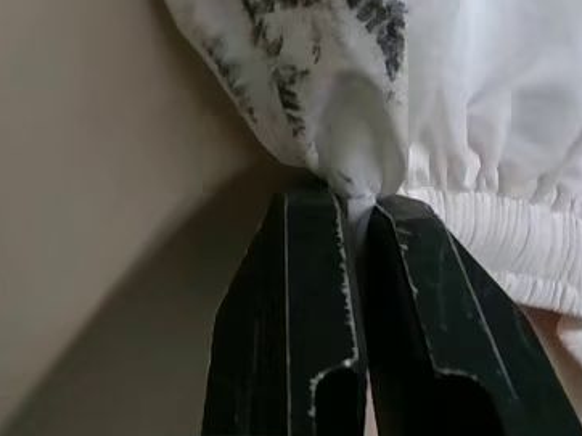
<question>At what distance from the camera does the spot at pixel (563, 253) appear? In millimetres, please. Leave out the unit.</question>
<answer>131</answer>
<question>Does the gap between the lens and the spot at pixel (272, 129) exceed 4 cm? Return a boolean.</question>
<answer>true</answer>
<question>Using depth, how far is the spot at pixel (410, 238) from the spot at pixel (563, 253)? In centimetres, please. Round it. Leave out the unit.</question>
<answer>7</answer>
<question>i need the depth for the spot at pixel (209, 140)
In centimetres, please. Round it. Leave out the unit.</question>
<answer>9</answer>
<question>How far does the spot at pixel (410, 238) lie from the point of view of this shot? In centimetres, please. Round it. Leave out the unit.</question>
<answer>7</answer>
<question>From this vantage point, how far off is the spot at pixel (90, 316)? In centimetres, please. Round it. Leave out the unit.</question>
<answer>8</answer>
